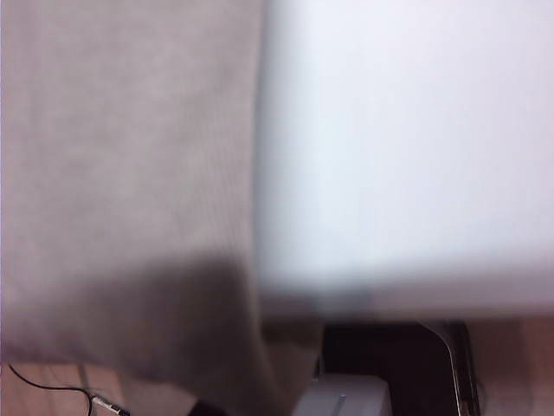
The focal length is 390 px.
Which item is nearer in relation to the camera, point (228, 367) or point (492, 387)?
point (228, 367)

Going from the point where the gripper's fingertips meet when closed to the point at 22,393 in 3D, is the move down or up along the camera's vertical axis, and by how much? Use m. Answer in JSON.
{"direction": "down", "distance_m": 0.554}

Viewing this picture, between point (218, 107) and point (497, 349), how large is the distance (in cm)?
85.7

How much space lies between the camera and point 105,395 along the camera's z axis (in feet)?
3.522

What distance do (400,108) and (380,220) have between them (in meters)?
0.013

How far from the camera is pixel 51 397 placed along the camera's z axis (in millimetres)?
1210

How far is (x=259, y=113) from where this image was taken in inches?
2.05

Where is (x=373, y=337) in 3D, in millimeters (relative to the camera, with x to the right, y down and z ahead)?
(168, 240, 724)

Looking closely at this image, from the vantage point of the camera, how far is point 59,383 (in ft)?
3.884

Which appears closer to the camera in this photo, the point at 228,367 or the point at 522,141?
the point at 522,141

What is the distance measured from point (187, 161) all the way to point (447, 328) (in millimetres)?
768

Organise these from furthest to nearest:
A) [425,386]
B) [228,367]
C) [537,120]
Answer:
1. [425,386]
2. [228,367]
3. [537,120]

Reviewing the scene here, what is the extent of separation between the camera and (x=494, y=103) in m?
0.041

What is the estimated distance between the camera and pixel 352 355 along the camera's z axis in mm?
740

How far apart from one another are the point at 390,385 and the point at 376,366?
1.58 inches

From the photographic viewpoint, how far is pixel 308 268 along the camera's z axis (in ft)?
0.173

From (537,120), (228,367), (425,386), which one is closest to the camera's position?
(537,120)

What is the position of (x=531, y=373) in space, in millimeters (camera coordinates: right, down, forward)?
(460, 308, 724)

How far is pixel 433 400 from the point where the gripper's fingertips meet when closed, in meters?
0.723

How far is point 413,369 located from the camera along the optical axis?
70.1 cm

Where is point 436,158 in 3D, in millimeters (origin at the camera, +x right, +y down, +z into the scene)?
(17, -5, 45)

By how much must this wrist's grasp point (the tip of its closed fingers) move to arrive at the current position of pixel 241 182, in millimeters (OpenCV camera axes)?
(3, -40, -42)

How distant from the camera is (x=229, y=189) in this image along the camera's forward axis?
0.054 meters

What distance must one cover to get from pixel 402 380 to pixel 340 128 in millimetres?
764

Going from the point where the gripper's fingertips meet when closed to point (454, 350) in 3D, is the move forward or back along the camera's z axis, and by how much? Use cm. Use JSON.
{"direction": "forward", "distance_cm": 60.1}

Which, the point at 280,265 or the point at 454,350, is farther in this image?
the point at 454,350

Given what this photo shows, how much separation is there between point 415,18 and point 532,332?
2.778ft
